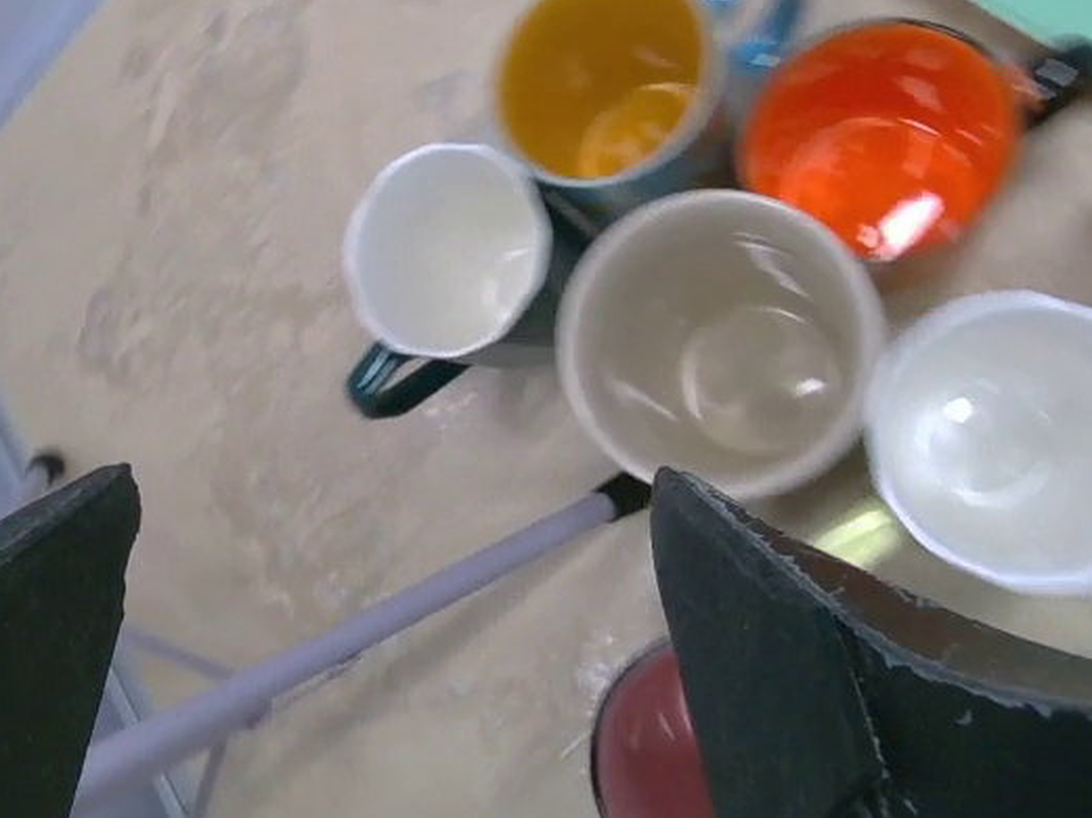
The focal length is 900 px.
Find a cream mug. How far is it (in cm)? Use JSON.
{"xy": [724, 338], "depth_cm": 31.1}
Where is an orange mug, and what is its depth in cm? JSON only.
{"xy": [881, 139], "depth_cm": 35.7}
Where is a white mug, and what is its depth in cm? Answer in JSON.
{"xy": [451, 250], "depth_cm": 35.2}
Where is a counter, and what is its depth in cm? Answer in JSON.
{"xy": [233, 76], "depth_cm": 54.6}
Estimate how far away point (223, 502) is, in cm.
50.9
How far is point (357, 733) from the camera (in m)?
0.46
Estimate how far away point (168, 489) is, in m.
0.53
